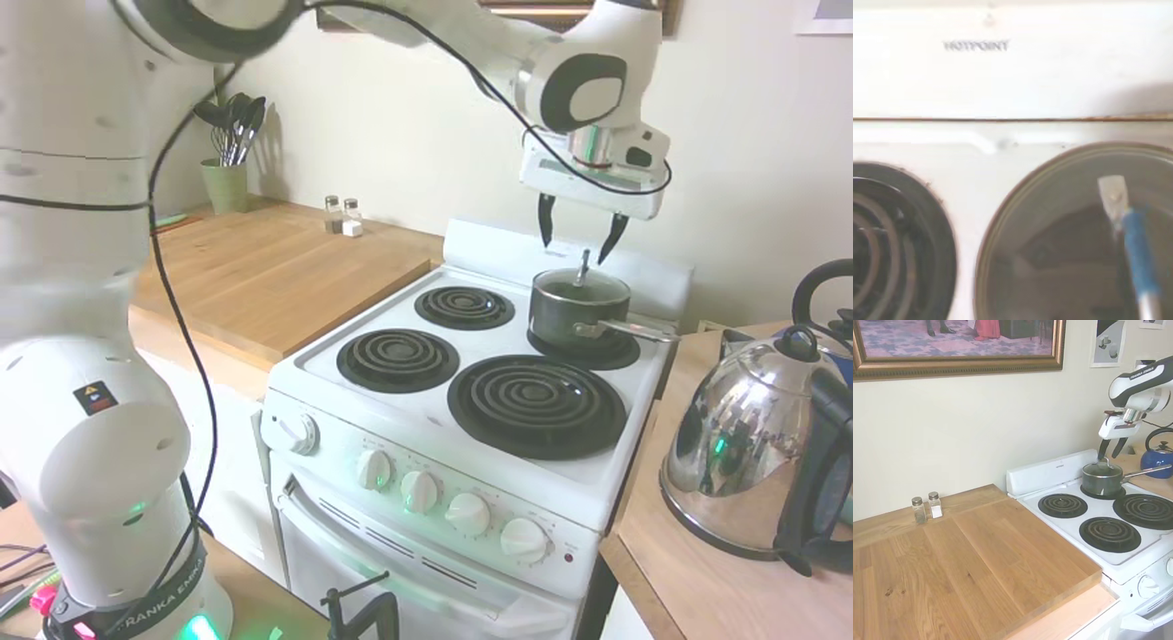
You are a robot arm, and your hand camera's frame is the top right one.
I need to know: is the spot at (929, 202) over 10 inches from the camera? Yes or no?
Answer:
yes
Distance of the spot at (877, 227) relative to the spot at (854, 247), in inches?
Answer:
0.9
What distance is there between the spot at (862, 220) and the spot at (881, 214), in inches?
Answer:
0.6
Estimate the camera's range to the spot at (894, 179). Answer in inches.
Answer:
13.9
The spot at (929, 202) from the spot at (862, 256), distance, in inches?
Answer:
2.7
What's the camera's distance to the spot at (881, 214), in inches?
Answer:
13.4
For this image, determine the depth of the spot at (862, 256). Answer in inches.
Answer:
13.1
